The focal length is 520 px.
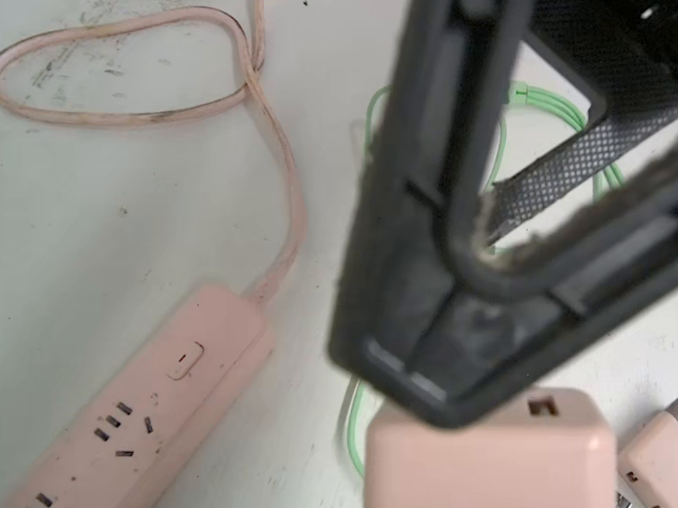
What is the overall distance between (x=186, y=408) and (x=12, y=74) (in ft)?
0.956

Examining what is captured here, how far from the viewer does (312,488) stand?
27.3 centimetres

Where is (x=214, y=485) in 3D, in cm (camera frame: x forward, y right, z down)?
(28.5, -5.5, 10.6)

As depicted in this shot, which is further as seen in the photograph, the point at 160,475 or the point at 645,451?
the point at 160,475

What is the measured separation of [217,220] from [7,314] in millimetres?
115

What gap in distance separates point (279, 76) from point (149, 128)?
0.092 metres

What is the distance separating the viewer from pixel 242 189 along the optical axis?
36.7 cm

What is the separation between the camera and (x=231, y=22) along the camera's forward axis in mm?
442

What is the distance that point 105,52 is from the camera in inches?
17.54

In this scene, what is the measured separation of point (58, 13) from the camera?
1.555ft

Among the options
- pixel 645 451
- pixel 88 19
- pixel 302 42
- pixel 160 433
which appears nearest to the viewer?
pixel 645 451

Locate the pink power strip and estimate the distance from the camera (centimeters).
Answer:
(78, 480), 27.3 centimeters

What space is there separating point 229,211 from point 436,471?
0.976ft

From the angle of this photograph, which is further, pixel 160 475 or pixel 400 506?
pixel 160 475

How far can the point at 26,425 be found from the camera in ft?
1.046

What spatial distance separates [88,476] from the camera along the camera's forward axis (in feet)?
0.896

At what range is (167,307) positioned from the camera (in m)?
0.336

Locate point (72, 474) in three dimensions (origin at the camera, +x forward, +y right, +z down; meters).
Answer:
(0.275, -0.110, 0.091)
